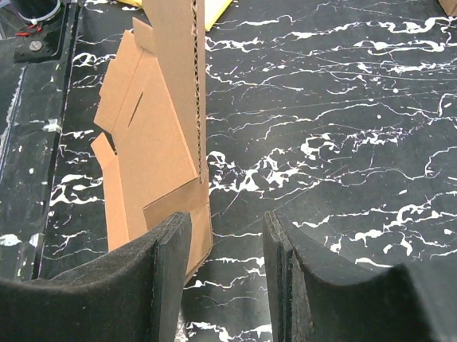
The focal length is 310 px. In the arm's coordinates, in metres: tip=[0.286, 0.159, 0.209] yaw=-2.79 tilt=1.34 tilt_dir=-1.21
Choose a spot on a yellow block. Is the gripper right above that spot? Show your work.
Yellow block: at (216, 9)
Spot straight below the gripper: (241, 281)
Offset right in the picture ≈ -0.029 m
Offset up in the picture ≈ 0.393 m
Picture right, in the arm's axes = (cos(yaw), sin(yaw)) = (cos(-2.79), sin(-2.79)) = (-0.939, -0.344)
Picture up, in the arm's axes = (-sin(yaw), cos(yaw)) = (0.344, -0.939)
Move = offset right * picture right + offset up * picture up = -0.029 * (-0.939, -0.344) + 0.393 * (0.344, -0.939) = (0.162, -0.359) m
New position = tip + move = (0.286, 0.159) + (0.162, -0.359) = (0.448, -0.200) m
Length of the move = sqrt(0.162^2 + (-0.359)^2) = 0.394 m
Lined up (within 0.02 m)? 0.394 >= 0.02, so no
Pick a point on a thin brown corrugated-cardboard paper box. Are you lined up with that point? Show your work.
Thin brown corrugated-cardboard paper box: at (150, 110)
Spot straight below the gripper: (241, 281)
Offset right in the picture ≈ -0.080 m
Offset up in the picture ≈ 0.143 m
Picture right, in the arm's axes = (cos(yaw), sin(yaw)) = (cos(-2.79), sin(-2.79)) = (-0.939, -0.344)
Picture up, in the arm's axes = (-sin(yaw), cos(yaw)) = (0.344, -0.939)
Move = offset right * picture right + offset up * picture up = -0.080 * (-0.939, -0.344) + 0.143 * (0.344, -0.939) = (0.124, -0.107) m
New position = tip + move = (0.286, 0.159) + (0.124, -0.107) = (0.410, 0.052) m
Length of the move = sqrt(0.124^2 + (-0.107)^2) = 0.164 m
Lined up (within 0.02 m)? 0.164 >= 0.02, so no
